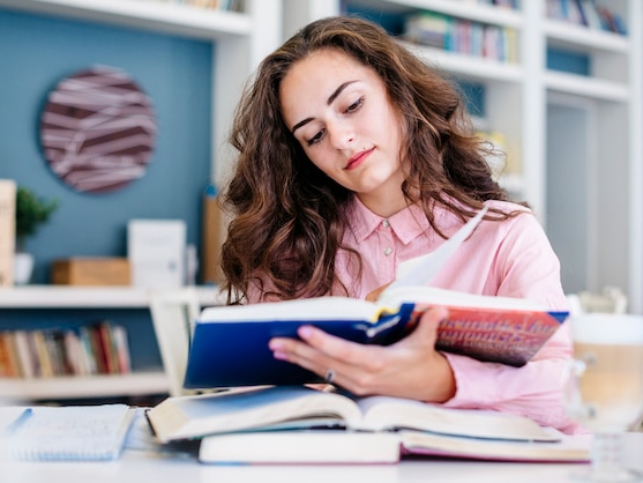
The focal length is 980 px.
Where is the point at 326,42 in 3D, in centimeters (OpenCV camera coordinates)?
(1, -36, 179)

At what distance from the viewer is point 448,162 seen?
1.84 metres

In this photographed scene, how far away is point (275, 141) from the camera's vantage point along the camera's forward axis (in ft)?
6.20

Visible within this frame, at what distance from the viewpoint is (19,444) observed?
1.01 meters

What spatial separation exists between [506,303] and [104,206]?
10.0 ft

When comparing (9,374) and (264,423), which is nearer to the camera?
(264,423)

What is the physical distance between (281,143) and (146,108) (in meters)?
2.24

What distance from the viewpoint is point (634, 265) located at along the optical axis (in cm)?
551

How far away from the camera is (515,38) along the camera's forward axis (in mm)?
4986

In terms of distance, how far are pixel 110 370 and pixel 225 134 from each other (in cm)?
101

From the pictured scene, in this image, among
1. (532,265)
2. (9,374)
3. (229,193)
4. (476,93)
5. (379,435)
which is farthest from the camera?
(476,93)

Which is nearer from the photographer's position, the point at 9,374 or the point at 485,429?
the point at 485,429

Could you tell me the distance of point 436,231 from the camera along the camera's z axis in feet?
5.67

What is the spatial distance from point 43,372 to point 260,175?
6.43 feet

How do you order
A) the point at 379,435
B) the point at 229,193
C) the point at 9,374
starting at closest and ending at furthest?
the point at 379,435
the point at 229,193
the point at 9,374

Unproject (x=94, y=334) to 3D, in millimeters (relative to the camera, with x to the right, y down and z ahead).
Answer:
(-857, 350, 3703)

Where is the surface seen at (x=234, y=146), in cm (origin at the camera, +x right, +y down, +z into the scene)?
(-18, -19, 200)

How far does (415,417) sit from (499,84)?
4.24 m

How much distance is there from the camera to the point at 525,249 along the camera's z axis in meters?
1.62

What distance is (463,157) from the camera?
72.9 inches

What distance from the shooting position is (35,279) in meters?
3.73

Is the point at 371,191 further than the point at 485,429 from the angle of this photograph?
Yes

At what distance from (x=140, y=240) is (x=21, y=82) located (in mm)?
749
